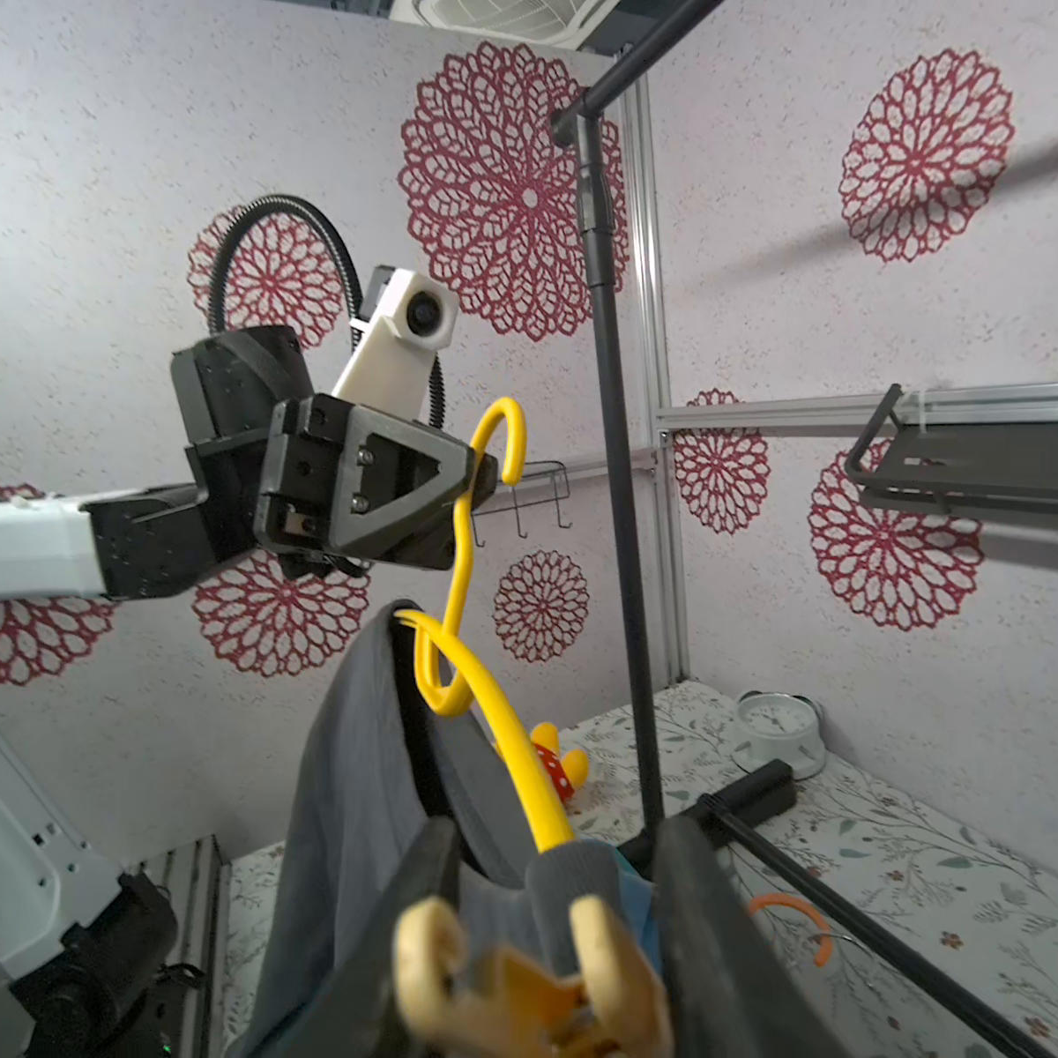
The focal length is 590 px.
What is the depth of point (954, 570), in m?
0.624
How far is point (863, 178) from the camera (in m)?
0.628
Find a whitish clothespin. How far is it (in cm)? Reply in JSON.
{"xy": [522, 1011], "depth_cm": 6.8}
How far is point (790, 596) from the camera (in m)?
0.822
